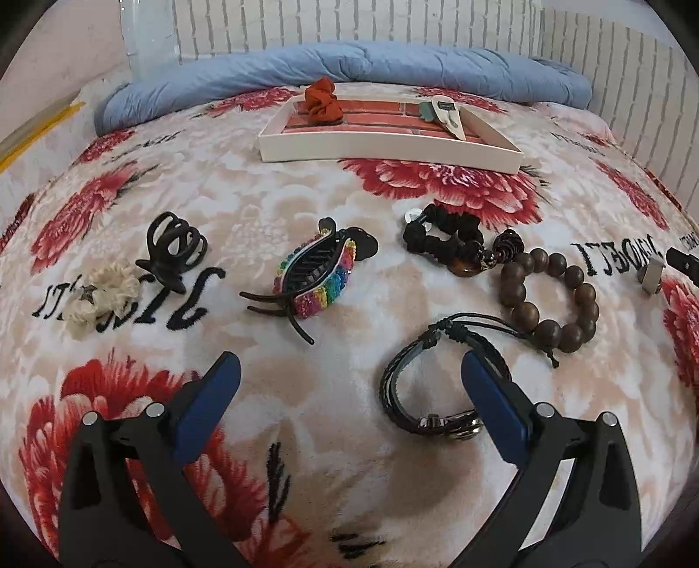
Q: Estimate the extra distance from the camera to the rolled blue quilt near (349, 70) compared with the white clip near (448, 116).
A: roughly 26.4 cm
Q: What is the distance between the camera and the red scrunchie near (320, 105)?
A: roughly 35.3 cm
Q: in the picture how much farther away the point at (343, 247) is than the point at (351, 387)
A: roughly 4.1 cm
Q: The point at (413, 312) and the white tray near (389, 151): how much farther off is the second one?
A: roughly 12.1 cm
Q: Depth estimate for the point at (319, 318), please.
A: roughly 15.6 cm
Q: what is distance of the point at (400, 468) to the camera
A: roughly 9.7 cm
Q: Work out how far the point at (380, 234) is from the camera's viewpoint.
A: roughly 20.7 cm
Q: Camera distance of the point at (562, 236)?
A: roughly 21.7 cm
